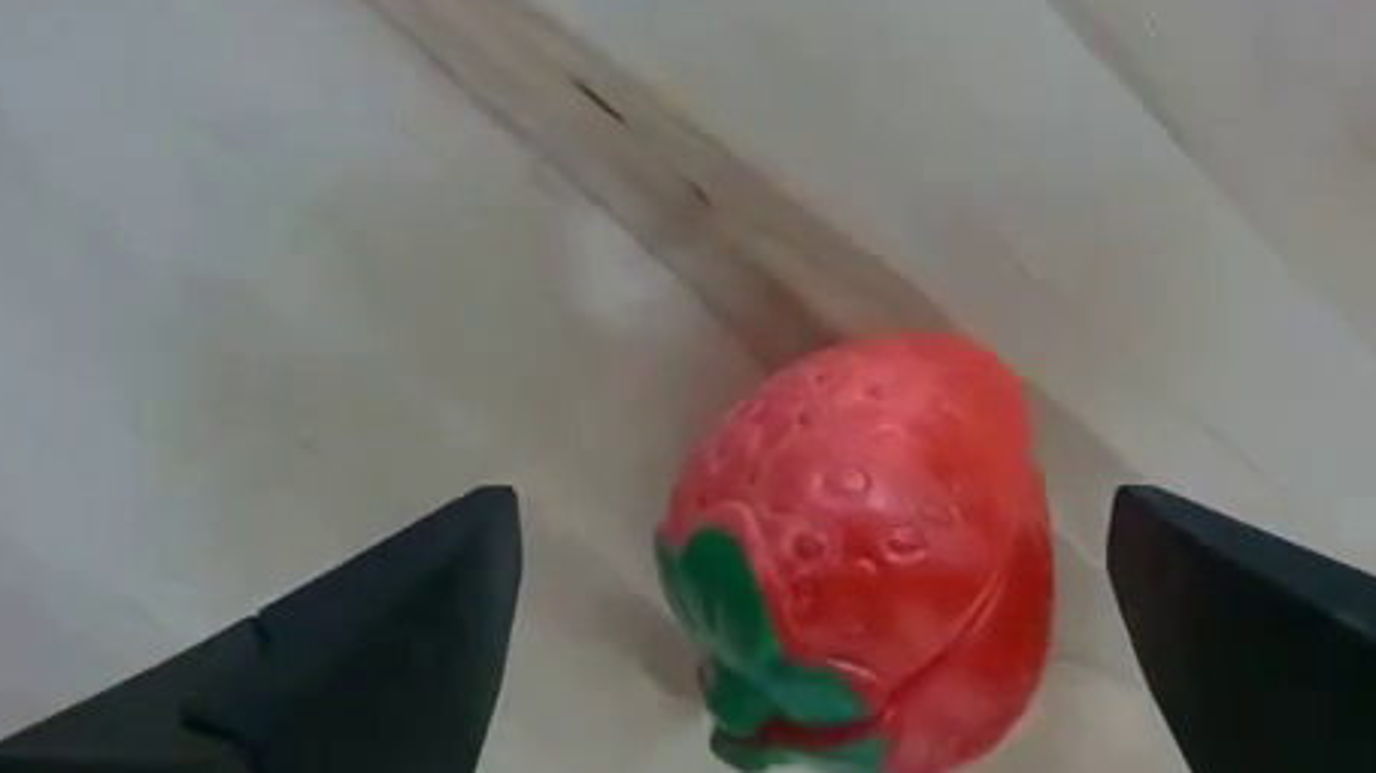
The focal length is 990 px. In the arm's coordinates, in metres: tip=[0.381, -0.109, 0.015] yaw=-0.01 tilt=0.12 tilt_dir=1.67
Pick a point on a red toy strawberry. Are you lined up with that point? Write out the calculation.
Red toy strawberry: at (853, 550)
Spot straight below the gripper: (844, 526)
Gap right in the image ≈ 0.000 m
Gap up in the image ≈ 0.005 m, after correcting for the viewing angle (in raw pixels, the point is below the landing spot)
Image right, in the arm's axes = (cos(yaw), sin(yaw)) = (cos(-0.01), sin(-0.01)) = (1.000, -0.010)
Image up, in the arm's axes = (-sin(yaw), cos(yaw)) = (0.010, 1.000)
Move = gap right · image right + gap up · image up = 0.000 · (1.000, -0.010) + 0.005 · (0.010, 1.000) = (0.000, 0.005) m
Target = tip + move = (0.381, -0.109) + (0.000, 0.005) = (0.381, -0.104) m
Distance to move = √(0.000² + 0.005²) = 0.005 m
Lined up (within 0.02 m)? 0.005 < 0.02, so yes
